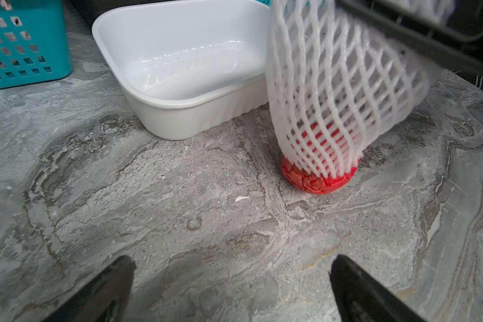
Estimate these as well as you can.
1. In a horizontally flipped, selfie-style version of this photo, is the apple on the left or right?
left
2. A hand reaching in from which edge of the photo is less likely to knock the apple, right or left?
left
